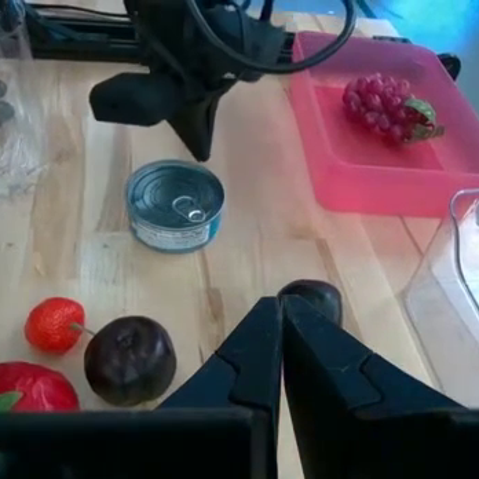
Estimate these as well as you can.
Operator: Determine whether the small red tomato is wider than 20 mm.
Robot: Yes.
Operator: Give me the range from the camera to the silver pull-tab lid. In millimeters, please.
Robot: 378
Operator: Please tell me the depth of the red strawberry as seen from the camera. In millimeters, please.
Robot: 235
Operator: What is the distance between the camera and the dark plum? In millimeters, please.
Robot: 269
